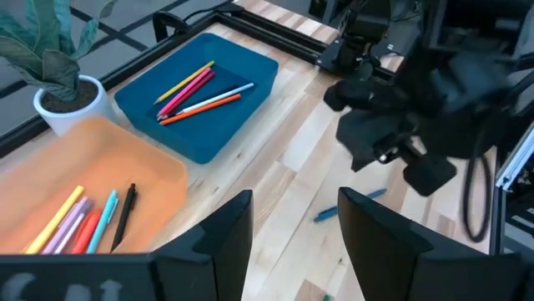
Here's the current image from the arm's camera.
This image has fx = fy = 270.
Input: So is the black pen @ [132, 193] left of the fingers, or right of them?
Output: Left
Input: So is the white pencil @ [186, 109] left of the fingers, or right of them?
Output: Left
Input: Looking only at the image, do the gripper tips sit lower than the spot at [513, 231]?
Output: No
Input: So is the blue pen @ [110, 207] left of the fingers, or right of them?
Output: Left
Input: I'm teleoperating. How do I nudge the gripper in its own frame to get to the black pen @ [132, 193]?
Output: Left by 217 mm, down by 139 mm, forward by 261 mm
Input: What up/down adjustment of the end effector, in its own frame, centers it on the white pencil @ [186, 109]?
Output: Down by 42 mm
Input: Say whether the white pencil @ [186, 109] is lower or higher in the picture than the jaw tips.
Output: Higher
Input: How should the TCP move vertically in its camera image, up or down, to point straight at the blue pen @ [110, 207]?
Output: Down
